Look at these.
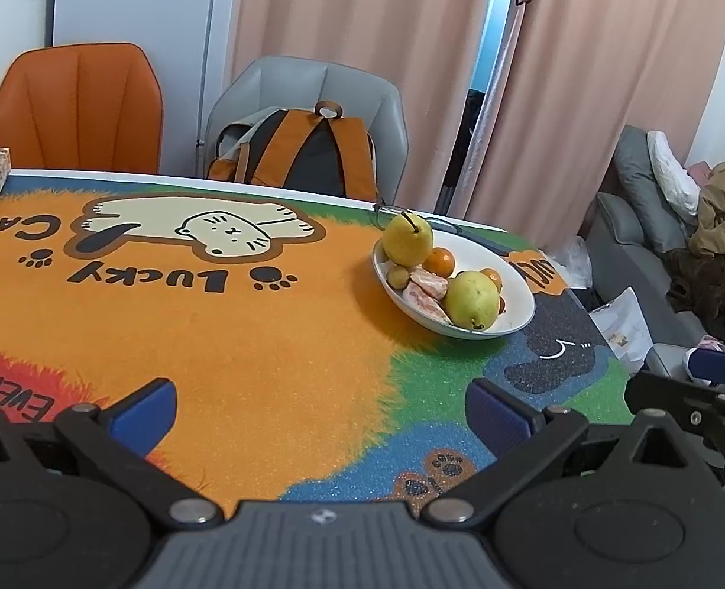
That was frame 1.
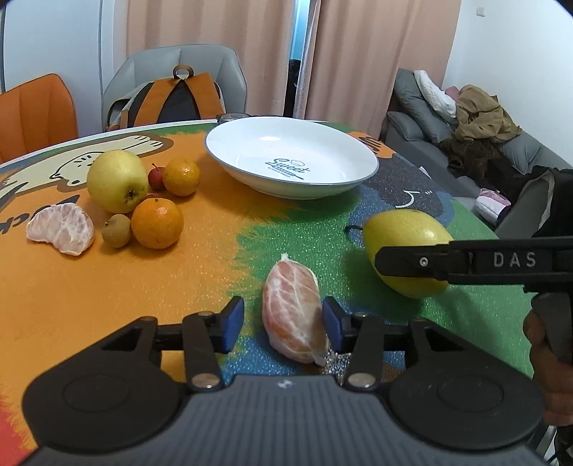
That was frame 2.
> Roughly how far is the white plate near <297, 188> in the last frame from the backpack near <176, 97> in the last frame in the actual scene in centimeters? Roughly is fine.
61 centimetres or so.
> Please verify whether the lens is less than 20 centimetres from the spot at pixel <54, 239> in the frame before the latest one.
No
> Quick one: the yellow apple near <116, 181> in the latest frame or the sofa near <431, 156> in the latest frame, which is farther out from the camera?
The sofa is the more distant one.
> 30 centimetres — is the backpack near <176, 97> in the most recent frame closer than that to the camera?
No
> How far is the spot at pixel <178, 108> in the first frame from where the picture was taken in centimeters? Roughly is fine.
The spot at pixel <178, 108> in the first frame sits about 108 centimetres away.
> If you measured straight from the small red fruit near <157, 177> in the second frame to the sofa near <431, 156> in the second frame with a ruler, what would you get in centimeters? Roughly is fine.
Best guess: 179 centimetres.
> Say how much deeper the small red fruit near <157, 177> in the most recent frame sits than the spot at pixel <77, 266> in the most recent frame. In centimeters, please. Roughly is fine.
My estimate is 8 centimetres.
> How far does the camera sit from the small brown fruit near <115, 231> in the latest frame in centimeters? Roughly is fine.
Looks like 18 centimetres.
